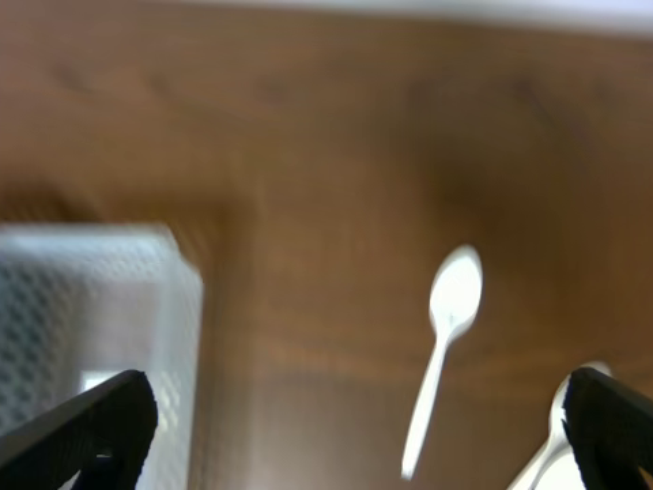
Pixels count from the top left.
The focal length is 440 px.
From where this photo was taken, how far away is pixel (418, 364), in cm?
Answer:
33.6 cm
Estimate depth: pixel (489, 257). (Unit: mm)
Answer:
353 mm
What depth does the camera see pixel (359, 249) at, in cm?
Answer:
36.1 cm
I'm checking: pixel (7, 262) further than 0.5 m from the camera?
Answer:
no
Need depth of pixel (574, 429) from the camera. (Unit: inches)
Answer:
3.5 in
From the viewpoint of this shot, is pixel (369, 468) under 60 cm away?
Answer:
yes
